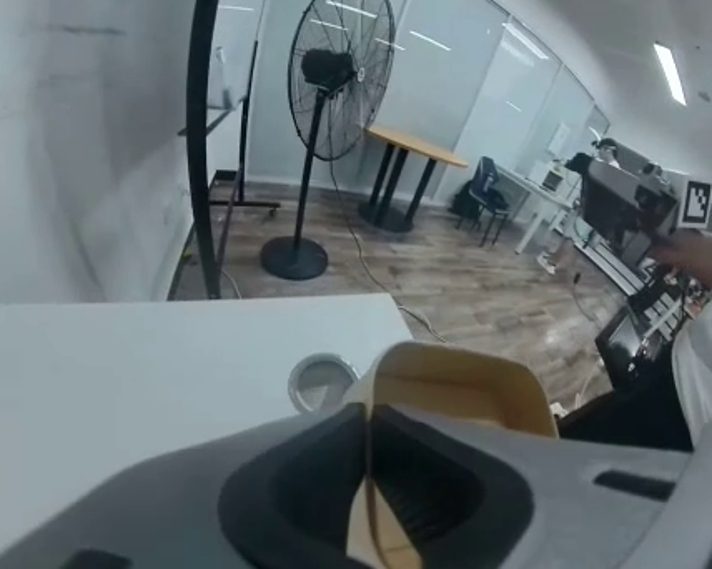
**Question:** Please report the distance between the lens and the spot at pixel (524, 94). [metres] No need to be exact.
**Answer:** approximately 2.3 metres

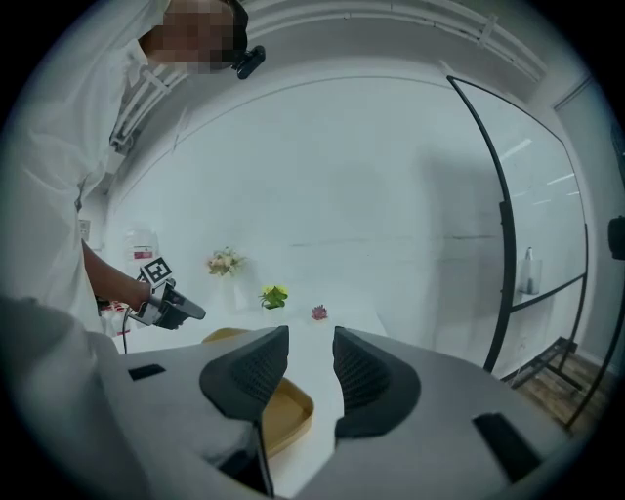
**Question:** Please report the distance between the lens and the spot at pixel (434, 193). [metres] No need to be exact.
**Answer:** approximately 0.5 metres

